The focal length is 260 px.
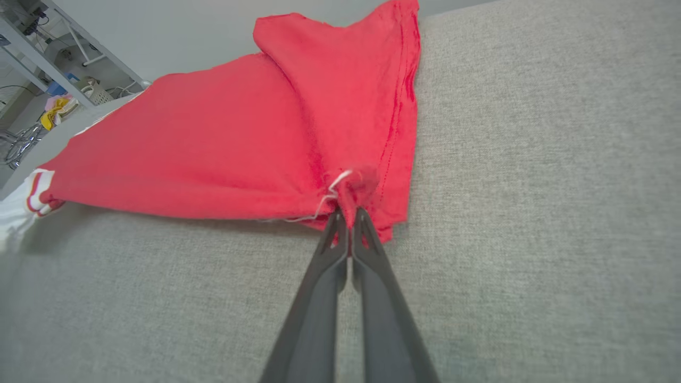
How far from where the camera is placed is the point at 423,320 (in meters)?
0.117

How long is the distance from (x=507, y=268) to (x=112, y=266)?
265 millimetres

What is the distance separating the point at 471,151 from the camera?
0.148m

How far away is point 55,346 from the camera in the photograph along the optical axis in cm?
18.4

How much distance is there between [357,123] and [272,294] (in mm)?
115

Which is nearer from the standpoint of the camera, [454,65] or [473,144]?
[473,144]

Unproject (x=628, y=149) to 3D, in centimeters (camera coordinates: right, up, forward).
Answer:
(14.5, 2.0, 12.4)

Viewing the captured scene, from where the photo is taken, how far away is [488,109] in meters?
0.159

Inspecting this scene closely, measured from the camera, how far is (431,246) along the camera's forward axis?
5.15 inches

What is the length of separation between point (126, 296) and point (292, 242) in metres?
0.132

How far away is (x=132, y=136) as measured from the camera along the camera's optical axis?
0.837ft

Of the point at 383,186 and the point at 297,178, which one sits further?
the point at 297,178

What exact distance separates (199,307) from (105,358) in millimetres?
80

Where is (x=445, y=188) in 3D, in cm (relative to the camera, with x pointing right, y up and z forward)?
(5.8, 0.1, 14.2)

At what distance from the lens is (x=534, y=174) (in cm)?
13.2

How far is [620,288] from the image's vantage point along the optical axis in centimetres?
10.0

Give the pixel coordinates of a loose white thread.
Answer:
(318, 204)

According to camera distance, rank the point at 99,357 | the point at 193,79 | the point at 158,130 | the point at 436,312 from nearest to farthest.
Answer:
the point at 436,312
the point at 99,357
the point at 158,130
the point at 193,79
